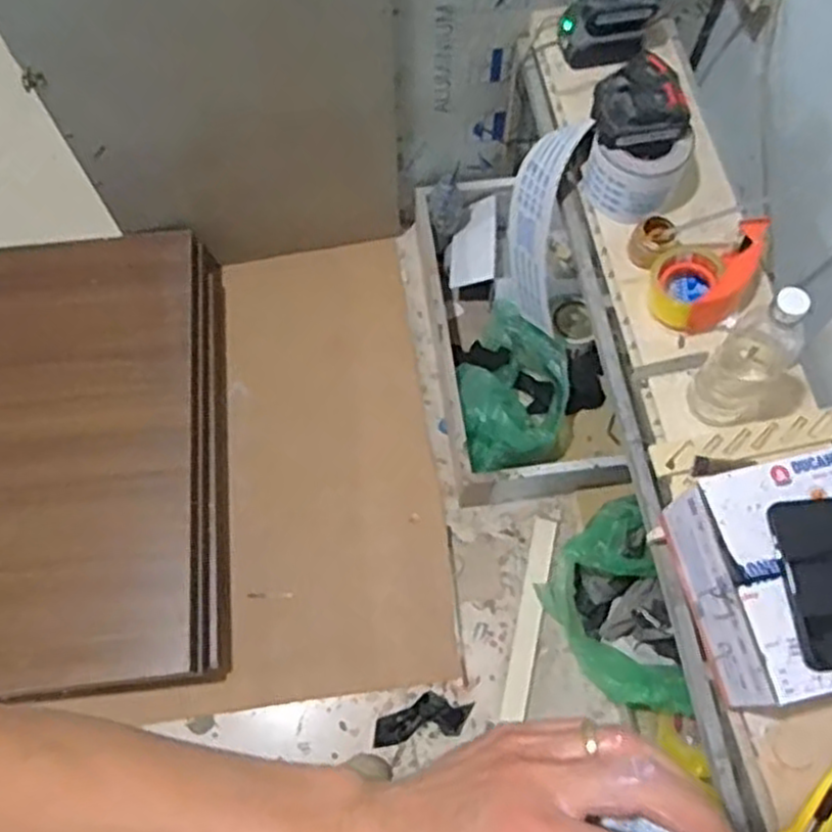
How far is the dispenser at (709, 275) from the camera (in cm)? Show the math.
Opposite edges: (647, 296), (766, 250)
Actual span ≈ 16.6 cm
Span in the image = √((766 − 647)² + (296 − 250)²) = 128 px
Focal length ≈ 790 px
Distance from the camera = focal length × actual span ÷ span in the image = 790 × 16.6 ÷ 128 = 102.5 cm
